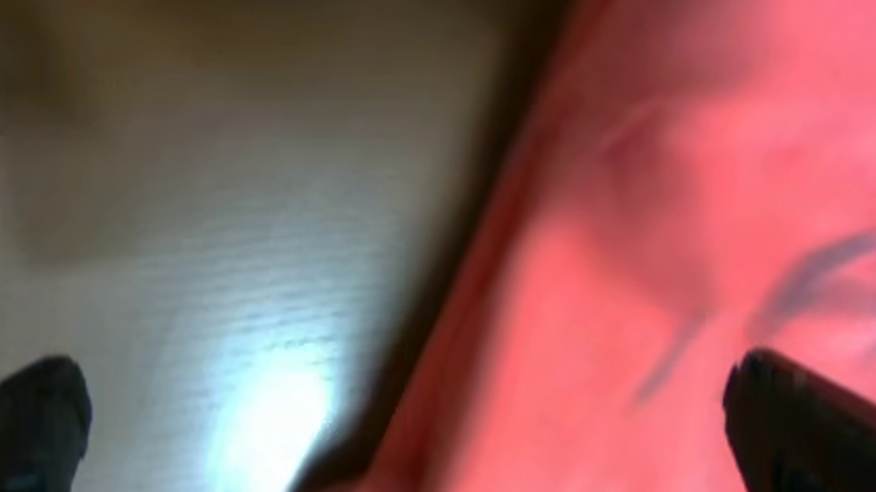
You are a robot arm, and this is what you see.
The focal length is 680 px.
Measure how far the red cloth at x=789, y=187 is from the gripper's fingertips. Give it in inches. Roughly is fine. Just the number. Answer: 6
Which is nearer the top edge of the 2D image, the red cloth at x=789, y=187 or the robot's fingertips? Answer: the red cloth at x=789, y=187
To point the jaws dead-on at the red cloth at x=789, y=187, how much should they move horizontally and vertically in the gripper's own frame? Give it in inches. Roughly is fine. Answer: right: 4, then down: 1
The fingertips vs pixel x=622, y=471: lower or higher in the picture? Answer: higher
